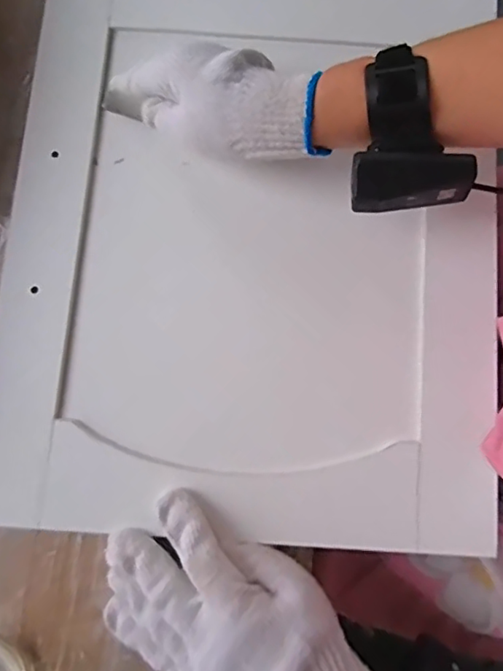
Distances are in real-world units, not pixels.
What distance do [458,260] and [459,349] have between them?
62 mm

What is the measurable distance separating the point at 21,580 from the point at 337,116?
35.4cm

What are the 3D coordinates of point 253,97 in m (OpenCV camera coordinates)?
(0.001, -0.139, 0.310)

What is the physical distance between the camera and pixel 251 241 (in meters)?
0.387

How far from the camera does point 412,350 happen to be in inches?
14.74

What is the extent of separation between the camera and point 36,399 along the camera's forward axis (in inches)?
15.51

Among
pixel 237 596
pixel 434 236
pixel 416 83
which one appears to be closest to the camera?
pixel 416 83

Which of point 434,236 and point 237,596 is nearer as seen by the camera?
point 237,596

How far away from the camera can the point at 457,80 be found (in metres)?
0.271

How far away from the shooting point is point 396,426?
377 mm

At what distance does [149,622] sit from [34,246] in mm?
247

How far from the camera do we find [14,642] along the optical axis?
404 millimetres

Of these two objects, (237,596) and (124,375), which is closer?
(237,596)

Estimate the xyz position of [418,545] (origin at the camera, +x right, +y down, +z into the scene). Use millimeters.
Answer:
(107, 130, 370)

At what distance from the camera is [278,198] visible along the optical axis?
375mm

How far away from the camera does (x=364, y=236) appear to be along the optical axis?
1.215 ft

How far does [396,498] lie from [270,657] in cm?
11.3

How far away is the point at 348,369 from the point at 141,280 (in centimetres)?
15.5

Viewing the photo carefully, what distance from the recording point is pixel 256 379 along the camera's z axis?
39.6cm

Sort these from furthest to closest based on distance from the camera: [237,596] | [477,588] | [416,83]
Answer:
[477,588], [237,596], [416,83]

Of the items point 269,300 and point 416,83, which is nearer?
point 416,83

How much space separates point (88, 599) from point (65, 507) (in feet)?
0.196

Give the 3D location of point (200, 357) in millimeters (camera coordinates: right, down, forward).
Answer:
(-33, 12, 397)
